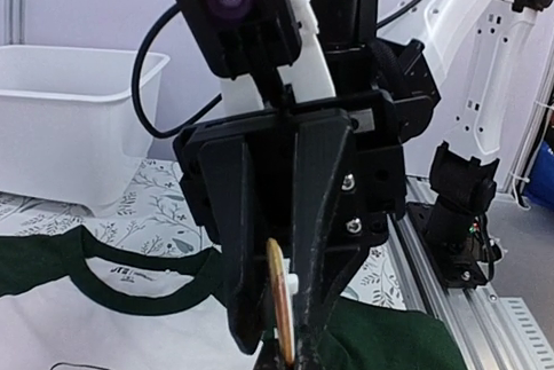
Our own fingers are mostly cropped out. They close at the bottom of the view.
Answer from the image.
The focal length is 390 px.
Is the T-shirt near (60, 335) within a radius of 20 centimetres around the gripper fingertips?
(a) Yes (b) No
b

